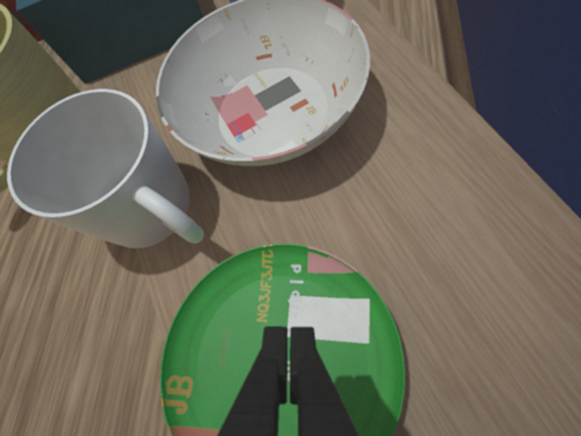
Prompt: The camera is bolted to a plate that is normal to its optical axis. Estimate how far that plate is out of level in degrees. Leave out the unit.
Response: 25

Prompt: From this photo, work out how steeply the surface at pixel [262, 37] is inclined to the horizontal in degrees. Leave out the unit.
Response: 53

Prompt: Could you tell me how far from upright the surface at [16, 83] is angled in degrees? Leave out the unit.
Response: 1

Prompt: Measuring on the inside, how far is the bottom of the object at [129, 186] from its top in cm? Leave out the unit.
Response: 7.0

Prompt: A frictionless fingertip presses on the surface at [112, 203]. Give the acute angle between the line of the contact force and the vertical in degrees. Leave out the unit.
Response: 87

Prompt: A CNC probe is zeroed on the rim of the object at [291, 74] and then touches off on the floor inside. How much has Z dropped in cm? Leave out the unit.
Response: 4.1

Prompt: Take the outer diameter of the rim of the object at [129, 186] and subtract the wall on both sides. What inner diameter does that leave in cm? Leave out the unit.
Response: 7.8

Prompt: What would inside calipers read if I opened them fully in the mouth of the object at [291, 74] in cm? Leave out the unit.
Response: 13.8

